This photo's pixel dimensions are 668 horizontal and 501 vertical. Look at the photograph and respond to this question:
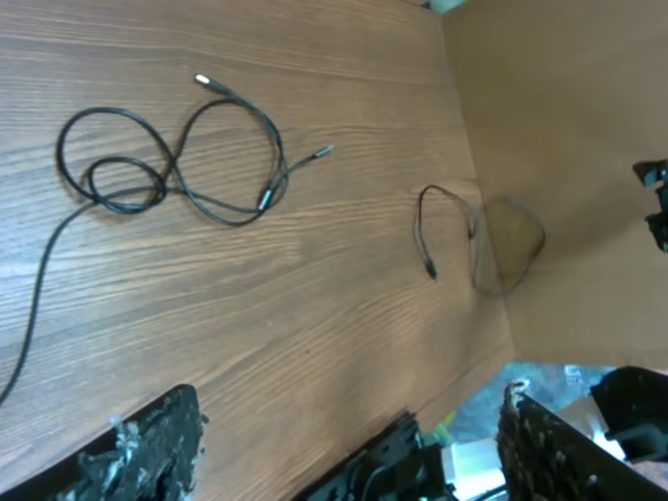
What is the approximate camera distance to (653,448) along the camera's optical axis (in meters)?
0.428

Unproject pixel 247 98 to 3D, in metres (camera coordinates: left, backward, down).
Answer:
(0.118, -0.624, -0.208)

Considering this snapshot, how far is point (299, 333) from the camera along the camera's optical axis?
2.080ft

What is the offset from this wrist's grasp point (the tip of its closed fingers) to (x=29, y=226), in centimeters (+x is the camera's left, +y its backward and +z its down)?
(29.1, -34.5, -5.7)

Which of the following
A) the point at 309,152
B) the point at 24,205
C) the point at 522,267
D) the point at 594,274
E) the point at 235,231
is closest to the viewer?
the point at 24,205

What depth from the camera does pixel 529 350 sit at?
101.5 cm

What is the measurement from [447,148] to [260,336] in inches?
23.12

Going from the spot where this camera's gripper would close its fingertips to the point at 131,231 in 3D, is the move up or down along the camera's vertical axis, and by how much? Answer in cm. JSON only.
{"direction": "up", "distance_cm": 5.4}

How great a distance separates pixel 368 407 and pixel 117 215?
45.1 centimetres

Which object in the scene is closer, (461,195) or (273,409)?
(273,409)

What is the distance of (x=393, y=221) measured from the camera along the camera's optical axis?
79.6 centimetres

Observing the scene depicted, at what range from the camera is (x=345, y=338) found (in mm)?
688

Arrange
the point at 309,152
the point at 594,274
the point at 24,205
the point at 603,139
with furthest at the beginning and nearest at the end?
the point at 594,274
the point at 603,139
the point at 309,152
the point at 24,205

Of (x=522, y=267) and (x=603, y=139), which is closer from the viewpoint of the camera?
(x=603, y=139)

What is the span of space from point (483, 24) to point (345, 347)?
73.3 cm

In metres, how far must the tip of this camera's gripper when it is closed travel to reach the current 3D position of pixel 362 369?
0.627

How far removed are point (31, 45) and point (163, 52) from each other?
0.448 ft

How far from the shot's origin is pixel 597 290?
0.880 metres

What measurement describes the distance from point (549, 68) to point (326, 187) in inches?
20.71

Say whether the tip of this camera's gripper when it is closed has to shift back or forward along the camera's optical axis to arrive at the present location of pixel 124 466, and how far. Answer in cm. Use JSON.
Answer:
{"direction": "back", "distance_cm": 2.7}

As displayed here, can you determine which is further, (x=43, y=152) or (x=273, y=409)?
(x=273, y=409)

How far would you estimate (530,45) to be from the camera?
2.872ft

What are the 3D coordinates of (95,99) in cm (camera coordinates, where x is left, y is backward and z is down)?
(25.4, -49.3, -16.1)

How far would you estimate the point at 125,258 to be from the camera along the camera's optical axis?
0.494 meters

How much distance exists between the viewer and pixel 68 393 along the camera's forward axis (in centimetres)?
44.4

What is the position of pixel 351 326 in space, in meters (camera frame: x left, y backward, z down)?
(-0.027, -0.698, 0.117)

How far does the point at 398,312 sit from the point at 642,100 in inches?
22.30
